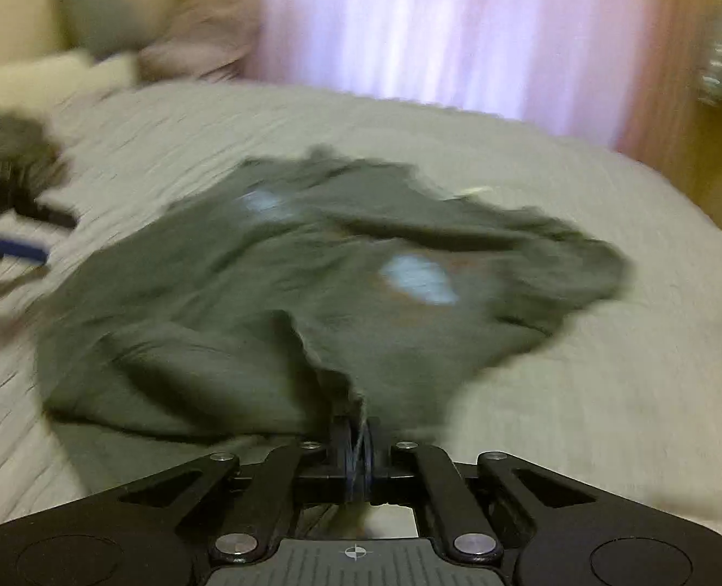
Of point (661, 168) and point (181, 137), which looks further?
point (661, 168)

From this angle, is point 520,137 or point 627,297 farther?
point 520,137

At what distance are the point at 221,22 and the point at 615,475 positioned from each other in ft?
6.69

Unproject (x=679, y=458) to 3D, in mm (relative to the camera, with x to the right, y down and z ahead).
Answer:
(193, 94, 174)

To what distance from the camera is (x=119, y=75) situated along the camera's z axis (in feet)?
3.86

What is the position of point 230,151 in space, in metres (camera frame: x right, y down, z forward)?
(-0.185, -0.206, 0.540)

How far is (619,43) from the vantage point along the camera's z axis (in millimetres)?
1303

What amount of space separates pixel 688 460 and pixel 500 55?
1.82 m

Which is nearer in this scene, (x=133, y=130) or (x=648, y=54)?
(x=133, y=130)

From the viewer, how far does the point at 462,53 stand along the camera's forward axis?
1.54 metres

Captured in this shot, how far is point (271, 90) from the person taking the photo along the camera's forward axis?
1103 millimetres

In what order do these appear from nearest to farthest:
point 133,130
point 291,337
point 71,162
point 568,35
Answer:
point 291,337
point 71,162
point 133,130
point 568,35

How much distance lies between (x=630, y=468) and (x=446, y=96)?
1.81 meters

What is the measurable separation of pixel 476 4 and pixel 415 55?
38.3cm

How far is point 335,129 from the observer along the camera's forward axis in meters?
0.72

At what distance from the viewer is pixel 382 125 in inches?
31.87

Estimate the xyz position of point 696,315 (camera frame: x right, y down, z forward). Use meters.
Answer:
(0.385, 0.015, 0.349)

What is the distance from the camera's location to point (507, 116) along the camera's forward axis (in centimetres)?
165.6

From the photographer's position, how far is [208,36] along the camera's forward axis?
149.1cm

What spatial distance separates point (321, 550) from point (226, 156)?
1.806 feet

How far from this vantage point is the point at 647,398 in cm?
21.6

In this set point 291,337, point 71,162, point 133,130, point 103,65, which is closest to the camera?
point 291,337

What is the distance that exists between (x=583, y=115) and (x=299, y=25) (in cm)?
135.4
